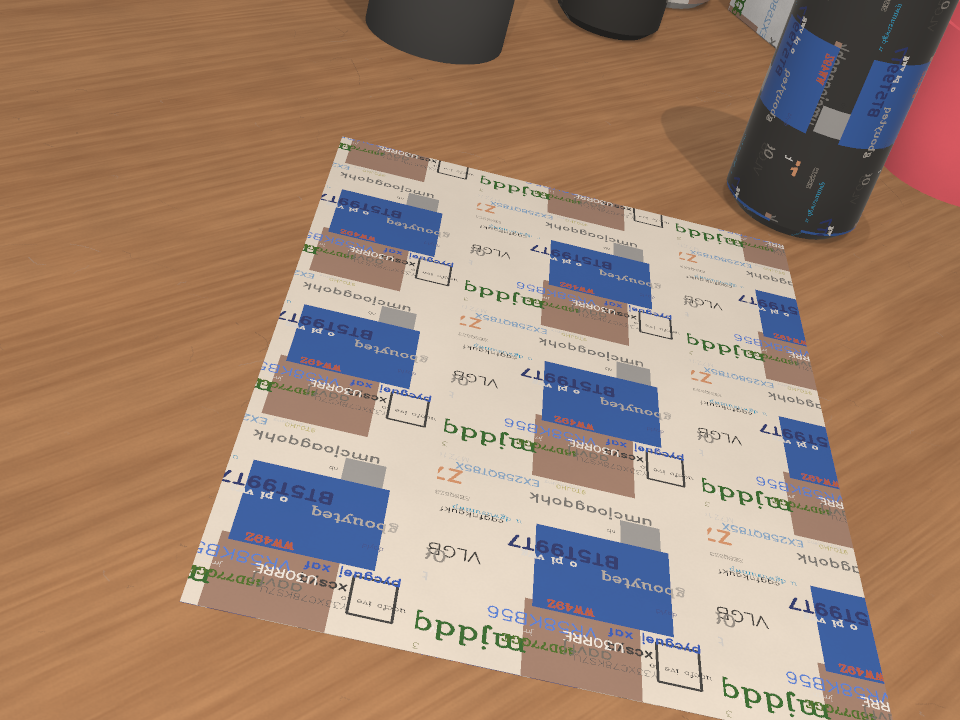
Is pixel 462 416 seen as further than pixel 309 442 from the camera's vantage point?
Yes

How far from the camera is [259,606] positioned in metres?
0.38

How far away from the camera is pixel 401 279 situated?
1.757ft

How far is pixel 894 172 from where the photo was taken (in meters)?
0.73

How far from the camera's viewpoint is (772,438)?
507 millimetres

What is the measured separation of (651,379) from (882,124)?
0.604ft

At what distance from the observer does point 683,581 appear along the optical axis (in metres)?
0.43

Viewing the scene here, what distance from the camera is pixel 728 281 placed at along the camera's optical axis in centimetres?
59.6

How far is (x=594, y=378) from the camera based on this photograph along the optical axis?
512 mm

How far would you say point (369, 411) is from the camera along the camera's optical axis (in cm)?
46.4

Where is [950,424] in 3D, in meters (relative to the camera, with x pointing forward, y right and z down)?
(0.545, 0.187, 0.026)

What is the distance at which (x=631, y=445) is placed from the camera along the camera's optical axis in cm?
48.3

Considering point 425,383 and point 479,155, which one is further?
point 479,155

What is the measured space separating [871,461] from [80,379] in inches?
11.25

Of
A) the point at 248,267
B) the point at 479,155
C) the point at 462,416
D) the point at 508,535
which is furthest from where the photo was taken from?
the point at 479,155

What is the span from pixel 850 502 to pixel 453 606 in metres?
0.17

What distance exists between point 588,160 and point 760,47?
242 mm

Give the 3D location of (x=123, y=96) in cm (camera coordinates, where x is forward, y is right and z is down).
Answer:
(60.3, -15.7, -11.6)

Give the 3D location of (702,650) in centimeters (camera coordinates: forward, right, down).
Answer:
(40.9, 6.7, 8.7)

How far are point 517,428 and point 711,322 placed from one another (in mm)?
128

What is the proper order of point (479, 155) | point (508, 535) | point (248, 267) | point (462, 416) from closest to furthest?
point (508, 535), point (462, 416), point (248, 267), point (479, 155)

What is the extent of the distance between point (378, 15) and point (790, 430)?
0.34 meters
